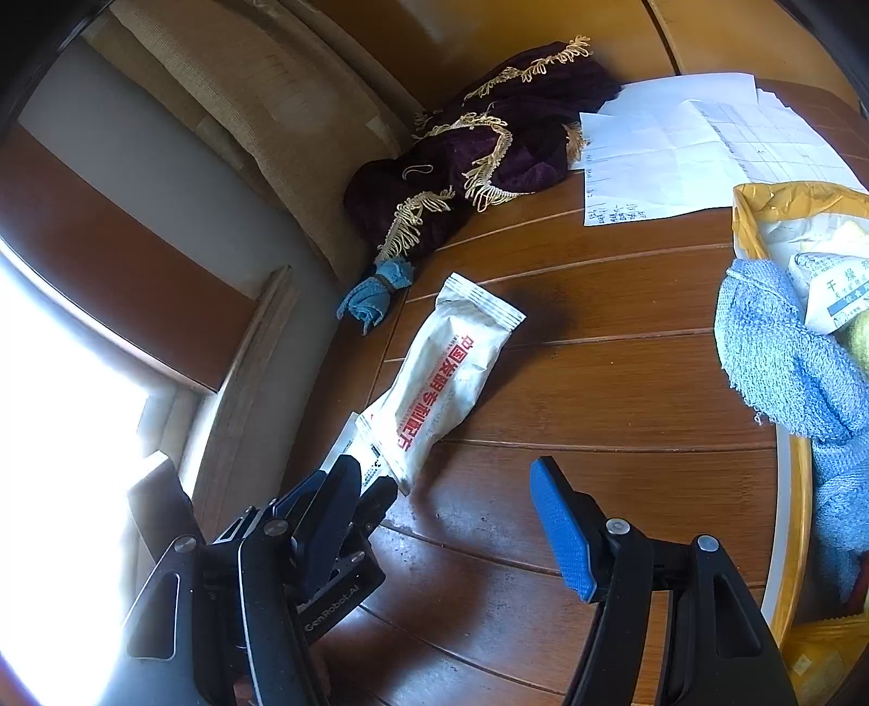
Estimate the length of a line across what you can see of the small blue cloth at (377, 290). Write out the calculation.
True size ≈ 7.4 cm
Edge pixels: (355, 319), (403, 259)
Size in pixels = √((403 - 355)² + (319 - 259)²) = 77 px
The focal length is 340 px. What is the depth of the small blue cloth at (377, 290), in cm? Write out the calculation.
Depth = focal length × true size / size in pixels = 340 × 7.4 / 77 = 32.7 cm
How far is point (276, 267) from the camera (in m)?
0.342
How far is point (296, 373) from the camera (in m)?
0.348
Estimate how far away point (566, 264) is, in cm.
21.6
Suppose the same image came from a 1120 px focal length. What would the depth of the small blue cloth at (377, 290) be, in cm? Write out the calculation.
Depth = focal length × true size / size in pixels = 1120 × 7.4 / 77 = 107.6 cm
